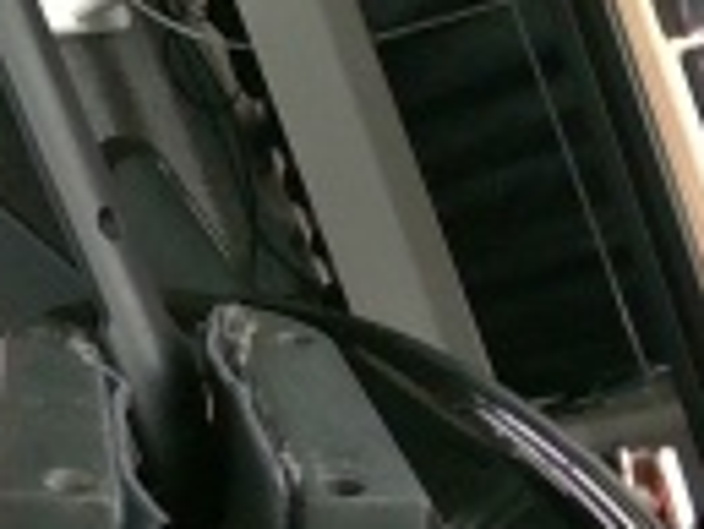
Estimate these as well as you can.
At what distance from the camera does point (619,417) appear, in meters?
Answer: 1.738 m
Please verify whether the lens is less than 0.06 m from point (231,384).
Answer: no
Point (199,422) is how far from the camera, in meters?
Answer: 0.096 m
So which is further, point (259,286) or point (379,515)?
Answer: point (259,286)
Does point (673,242) fall at a range of less than 0.7 m from the camera?
Answer: no
Tell me the distance from the viewpoint to point (100,111). Answer in meters.
Answer: 1.682 m
Any idea how far point (100,111) is from point (259,286), in meters?
Answer: 0.442 m
